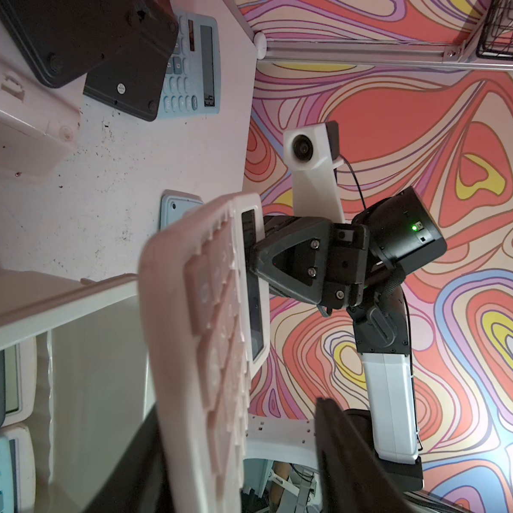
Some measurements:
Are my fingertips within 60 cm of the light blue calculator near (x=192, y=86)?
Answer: yes
